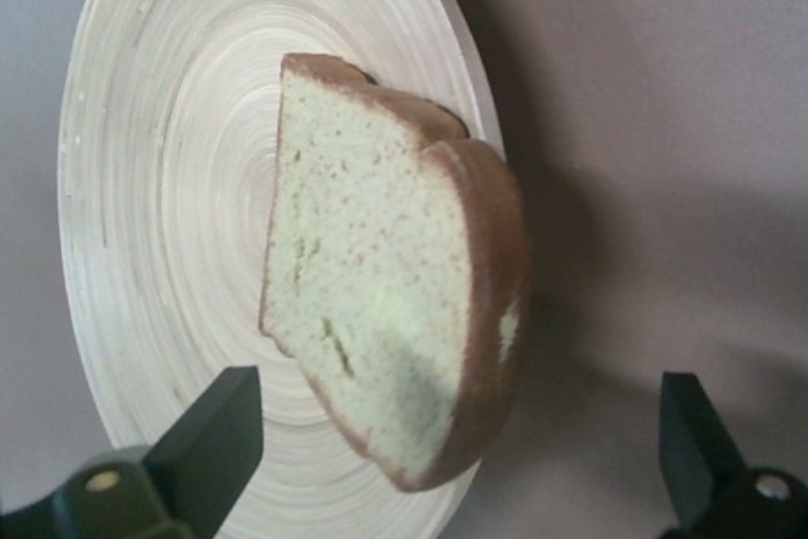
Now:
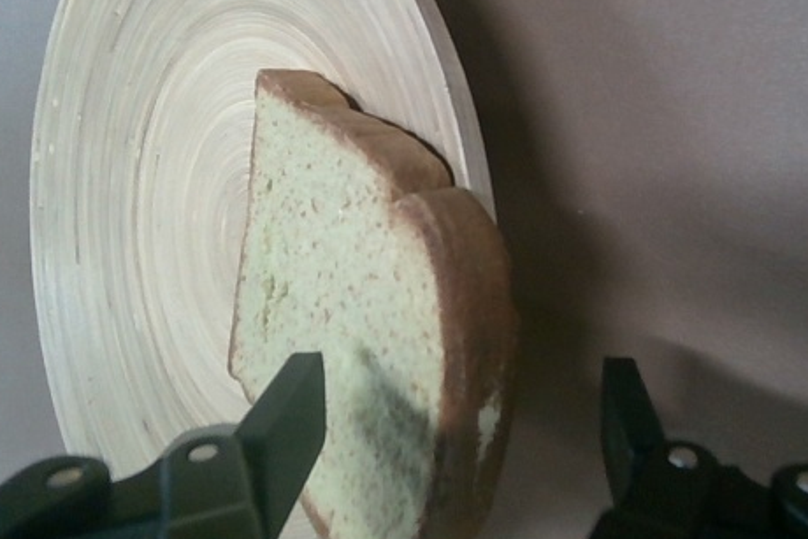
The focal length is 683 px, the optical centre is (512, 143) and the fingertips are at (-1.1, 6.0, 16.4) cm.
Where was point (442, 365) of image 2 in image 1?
[469, 279]
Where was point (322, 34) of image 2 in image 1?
[340, 20]
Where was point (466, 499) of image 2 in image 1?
[492, 394]
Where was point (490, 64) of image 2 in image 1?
[493, 40]
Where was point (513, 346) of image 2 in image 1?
[527, 265]
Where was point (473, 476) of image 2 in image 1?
[496, 375]
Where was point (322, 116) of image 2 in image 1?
[350, 88]
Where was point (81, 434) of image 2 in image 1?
[115, 404]
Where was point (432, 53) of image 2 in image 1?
[448, 27]
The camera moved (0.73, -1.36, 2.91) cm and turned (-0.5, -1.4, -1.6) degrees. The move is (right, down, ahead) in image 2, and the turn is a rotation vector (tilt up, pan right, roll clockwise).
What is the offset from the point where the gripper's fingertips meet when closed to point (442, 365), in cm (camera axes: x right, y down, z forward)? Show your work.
Same point in image 1: (469, 279)
Lens distortion: small
With the camera's turn undone = (469, 279) rotated by (0.5, 1.4, 1.6) degrees = (482, 272)
Parallax in y = 272 - 365 = -93 px
Pixels from centre = 272 - 143 = 129 px
Depth = (focal length · move down - pixels from centre · move ahead) / parallax = (683 · (-1.36) - 129 · 2.91) / (-93) = (-928.88 - 375.39) / (-93) = -1304.27 / (-93) = 14.0 cm
Right of the camera = (x - centre x) · depth / focal length = (442 - 512) · 14.0 / 683 = -1.4 cm
Down from the camera = (y - centre y) · depth / focal length = (365 - 143) · 14.0 / 683 = 4.6 cm
From the fingertips = (right, down, depth) - fingertips = (-1.4, 4.6, 14.0) - (-1.1, 6.0, 16.4) = (-0.3, -1.4, -2.4) cm
Between the fingers? maybe
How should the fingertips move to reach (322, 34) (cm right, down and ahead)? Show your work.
Same point in image 1: (340, 20)
Lens distortion: small
With the camera's turn undone = (340, 20) rotated by (0.5, 1.4, 1.6) degrees = (361, 10)
Parallax in x = 361 - 322 = 39 px
Pixels from centre = 361 - 512 = -151 px
Depth = (focal length · move right - pixels from centre · move ahead) / parallax = (683 · 0.73 - (-151) · 2.91) / 39 = (498.59 - (-439.41)) / 39 = 938 / 39 = 24.1 cm
Right of the camera = (x - centre x) · depth / focal length = (322 - 512) · 24.1 / 683 = -6.7 cm
Down from the camera = (y - centre y) · depth / focal length = (34 - 143) · 24.1 / 683 = -3.8 cm
From the fingertips = (right, down, depth) - fingertips = (-6.7, -3.8, 24.1) - (-1.1, 6.0, 16.4) = (-5.6, -9.8, 7.7) cm
Between the fingers? no
